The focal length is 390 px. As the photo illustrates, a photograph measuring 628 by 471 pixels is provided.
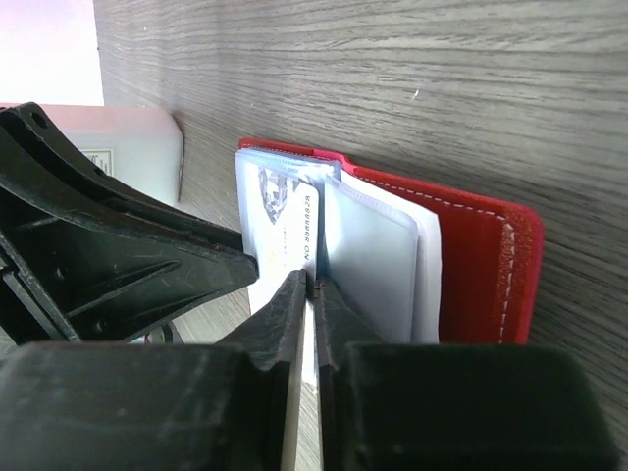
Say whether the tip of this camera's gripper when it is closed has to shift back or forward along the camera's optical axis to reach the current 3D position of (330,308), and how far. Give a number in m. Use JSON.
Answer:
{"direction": "back", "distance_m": 0.045}

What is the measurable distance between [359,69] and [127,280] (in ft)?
0.42

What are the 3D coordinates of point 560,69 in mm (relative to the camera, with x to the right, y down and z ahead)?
(52, -35, 80)

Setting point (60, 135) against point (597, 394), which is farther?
point (60, 135)

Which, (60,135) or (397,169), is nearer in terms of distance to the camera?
(397,169)

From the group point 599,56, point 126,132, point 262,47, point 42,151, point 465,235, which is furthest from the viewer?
point 126,132

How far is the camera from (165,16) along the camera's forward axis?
28.8 centimetres

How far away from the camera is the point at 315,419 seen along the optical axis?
0.19m

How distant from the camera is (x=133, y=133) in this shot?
27.0cm

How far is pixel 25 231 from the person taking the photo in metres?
0.14

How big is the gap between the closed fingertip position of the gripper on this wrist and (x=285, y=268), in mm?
15

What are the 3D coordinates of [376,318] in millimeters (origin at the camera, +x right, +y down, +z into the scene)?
(18, 25, 116)

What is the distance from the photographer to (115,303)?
169 millimetres

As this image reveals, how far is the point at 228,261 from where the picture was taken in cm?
17.4

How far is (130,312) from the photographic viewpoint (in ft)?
0.57

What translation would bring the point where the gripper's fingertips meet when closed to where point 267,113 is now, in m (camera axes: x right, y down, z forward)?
(-0.020, -0.076, 0.034)

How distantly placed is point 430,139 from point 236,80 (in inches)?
5.24

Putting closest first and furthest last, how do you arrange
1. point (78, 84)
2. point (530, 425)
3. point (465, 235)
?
point (530, 425)
point (465, 235)
point (78, 84)

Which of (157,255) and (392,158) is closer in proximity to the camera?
(392,158)

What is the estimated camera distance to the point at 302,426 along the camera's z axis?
201 mm

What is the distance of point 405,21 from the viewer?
11.0 centimetres

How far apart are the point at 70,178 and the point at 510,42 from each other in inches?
6.64

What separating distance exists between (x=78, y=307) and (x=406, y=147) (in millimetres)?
141

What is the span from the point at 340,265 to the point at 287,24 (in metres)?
0.10

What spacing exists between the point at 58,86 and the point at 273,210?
62.7cm

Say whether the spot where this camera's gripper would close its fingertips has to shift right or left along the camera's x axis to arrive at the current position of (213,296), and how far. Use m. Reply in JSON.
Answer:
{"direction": "left", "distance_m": 0.045}

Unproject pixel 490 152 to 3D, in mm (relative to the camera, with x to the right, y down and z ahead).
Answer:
(44, -21, 95)
